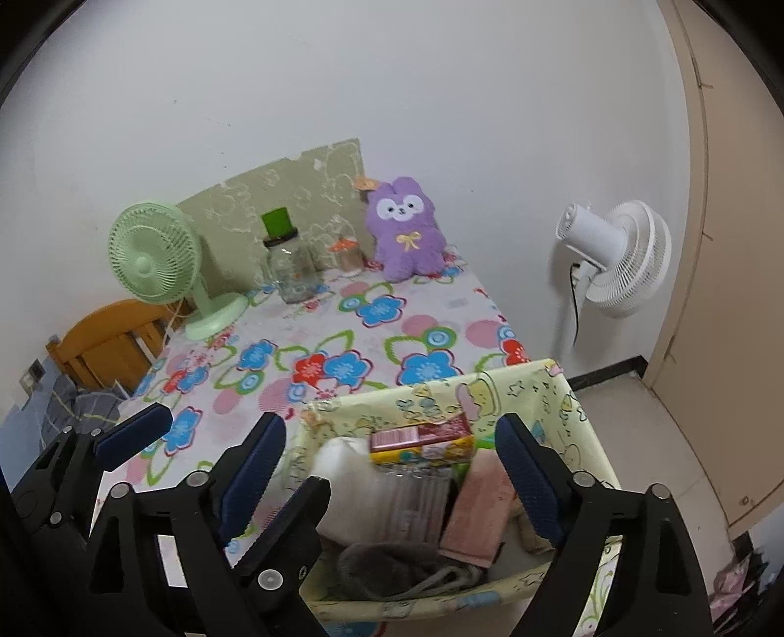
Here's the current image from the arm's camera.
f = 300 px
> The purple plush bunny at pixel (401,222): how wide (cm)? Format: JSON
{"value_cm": 12.2}
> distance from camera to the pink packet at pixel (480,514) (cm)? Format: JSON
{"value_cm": 17.3}
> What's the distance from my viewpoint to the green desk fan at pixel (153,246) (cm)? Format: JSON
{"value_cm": 39.4}
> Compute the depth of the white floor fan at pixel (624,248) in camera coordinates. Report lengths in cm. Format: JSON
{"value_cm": 48.1}
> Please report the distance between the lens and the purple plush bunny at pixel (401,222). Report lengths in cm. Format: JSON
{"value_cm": 53.3}
